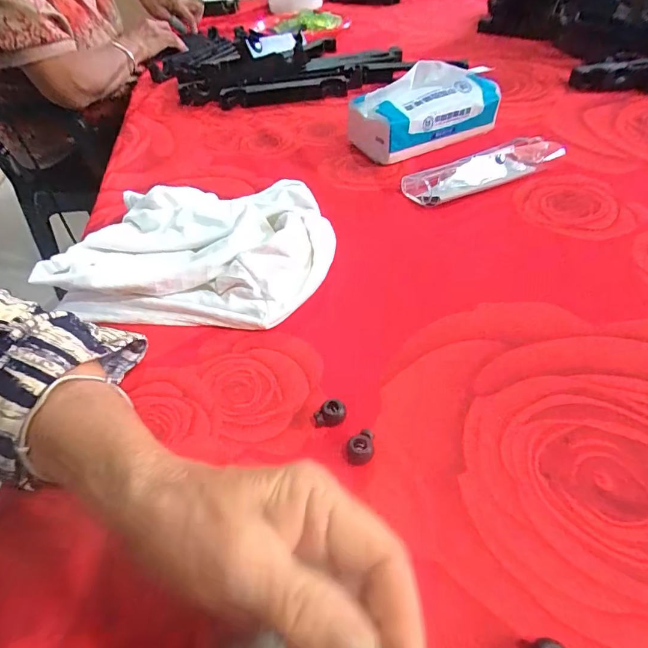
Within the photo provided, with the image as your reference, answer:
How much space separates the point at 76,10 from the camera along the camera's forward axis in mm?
696

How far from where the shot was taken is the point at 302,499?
163mm

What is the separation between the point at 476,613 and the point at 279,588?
0.10 metres

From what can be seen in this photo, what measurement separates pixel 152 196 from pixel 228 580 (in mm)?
341

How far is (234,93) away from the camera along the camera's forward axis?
0.65m

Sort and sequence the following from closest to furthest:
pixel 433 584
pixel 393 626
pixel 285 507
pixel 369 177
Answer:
pixel 393 626, pixel 285 507, pixel 433 584, pixel 369 177

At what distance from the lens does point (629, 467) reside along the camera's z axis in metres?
0.22

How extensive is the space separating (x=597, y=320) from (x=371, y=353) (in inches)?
6.18

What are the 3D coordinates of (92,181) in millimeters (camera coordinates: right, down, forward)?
(-473, -291, 847)

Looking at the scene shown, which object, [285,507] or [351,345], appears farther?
[351,345]

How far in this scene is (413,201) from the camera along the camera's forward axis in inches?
16.29

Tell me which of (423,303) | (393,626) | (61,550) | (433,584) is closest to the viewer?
(393,626)

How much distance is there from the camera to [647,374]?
25.4cm

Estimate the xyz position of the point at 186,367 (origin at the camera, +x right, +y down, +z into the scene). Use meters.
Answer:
(-0.097, 0.031, 0.294)

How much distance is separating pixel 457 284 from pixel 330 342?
111 mm

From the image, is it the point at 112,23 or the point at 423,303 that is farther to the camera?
the point at 112,23

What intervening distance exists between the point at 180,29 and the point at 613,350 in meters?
1.06

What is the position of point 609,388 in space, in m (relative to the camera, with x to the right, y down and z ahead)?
(0.170, 0.038, 0.251)

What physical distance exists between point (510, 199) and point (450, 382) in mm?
223

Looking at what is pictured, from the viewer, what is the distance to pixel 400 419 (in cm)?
25.3

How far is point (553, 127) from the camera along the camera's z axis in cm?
49.0

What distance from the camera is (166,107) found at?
2.227 feet
